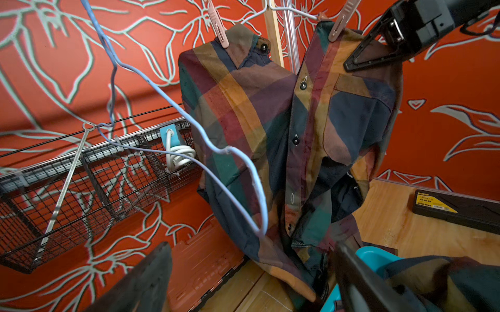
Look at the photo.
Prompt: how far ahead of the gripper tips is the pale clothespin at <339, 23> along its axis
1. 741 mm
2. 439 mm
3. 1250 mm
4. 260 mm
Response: 4

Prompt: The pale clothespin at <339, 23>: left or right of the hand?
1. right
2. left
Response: 1

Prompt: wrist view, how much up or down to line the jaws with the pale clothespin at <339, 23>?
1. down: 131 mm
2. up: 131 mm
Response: 2

